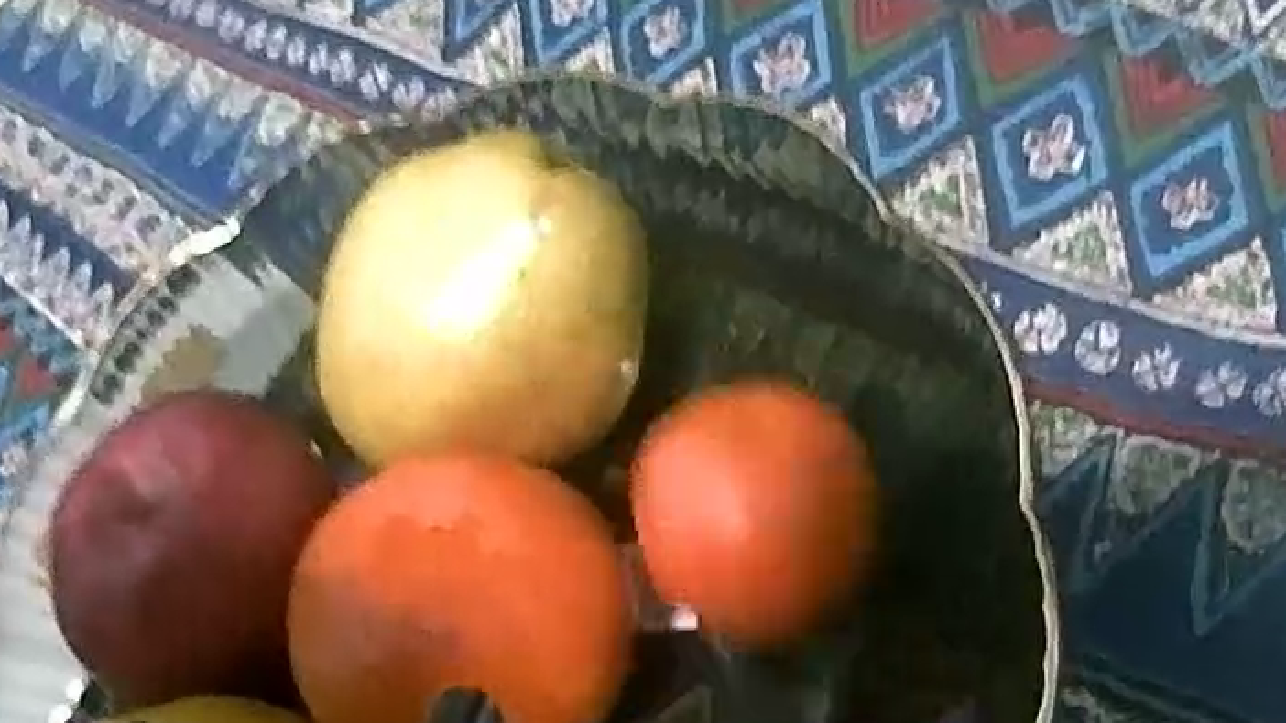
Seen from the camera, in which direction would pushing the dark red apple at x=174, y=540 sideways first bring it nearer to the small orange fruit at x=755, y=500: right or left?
right
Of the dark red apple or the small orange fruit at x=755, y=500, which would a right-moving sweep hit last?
the small orange fruit
